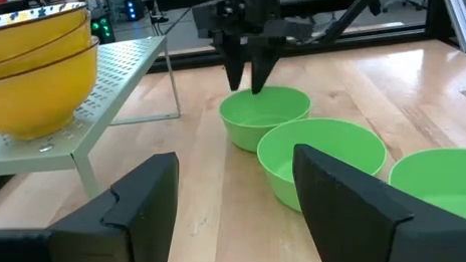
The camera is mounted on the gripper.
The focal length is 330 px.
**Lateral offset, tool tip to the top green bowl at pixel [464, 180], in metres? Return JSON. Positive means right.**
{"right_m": 0.218}

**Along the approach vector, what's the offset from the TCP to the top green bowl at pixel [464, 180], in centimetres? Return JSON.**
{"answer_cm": 14.4}

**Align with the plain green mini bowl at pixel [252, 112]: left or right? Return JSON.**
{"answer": "right"}

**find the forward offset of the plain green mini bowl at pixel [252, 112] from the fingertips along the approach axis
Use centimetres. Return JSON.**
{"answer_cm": 34.6}

